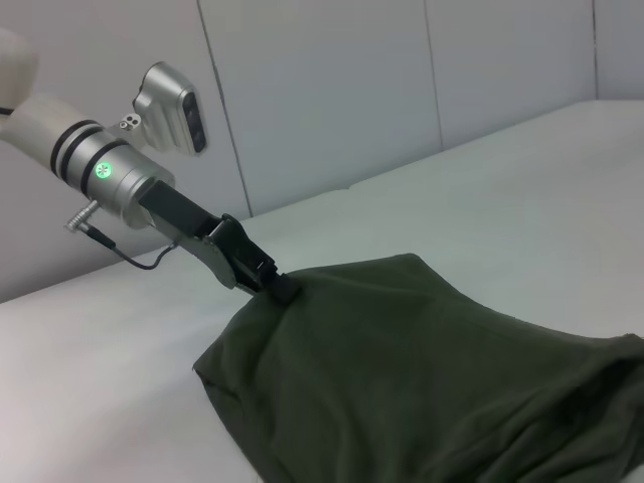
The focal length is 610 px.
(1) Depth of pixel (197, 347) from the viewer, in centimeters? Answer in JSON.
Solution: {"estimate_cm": 57.5}
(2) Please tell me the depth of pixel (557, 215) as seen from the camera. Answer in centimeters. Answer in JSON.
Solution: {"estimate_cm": 69.9}
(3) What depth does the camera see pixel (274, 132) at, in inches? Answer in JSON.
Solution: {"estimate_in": 37.1}
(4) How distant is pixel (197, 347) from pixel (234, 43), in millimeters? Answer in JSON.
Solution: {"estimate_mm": 488}
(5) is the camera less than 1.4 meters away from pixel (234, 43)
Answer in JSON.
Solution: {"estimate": true}
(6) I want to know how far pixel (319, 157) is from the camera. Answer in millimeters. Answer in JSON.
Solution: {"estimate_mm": 993}
